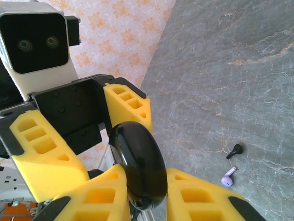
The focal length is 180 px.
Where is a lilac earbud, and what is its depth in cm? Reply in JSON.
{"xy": [229, 175], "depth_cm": 28.5}
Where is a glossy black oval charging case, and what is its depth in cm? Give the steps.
Pixel: (140, 161)
Edges: (124, 122), (157, 205)
Size in the image = √((157 − 124)² + (205 − 122)²) = 89 px
Physical size ≈ 4.3 cm
Distance from the camera = focal length × physical size ÷ size in the image = 180 × 4.3 ÷ 89 = 8.7 cm
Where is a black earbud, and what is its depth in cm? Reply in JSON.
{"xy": [235, 150], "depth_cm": 28.1}
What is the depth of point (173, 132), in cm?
44.6
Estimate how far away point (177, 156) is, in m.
0.41
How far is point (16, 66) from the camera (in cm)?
13.5
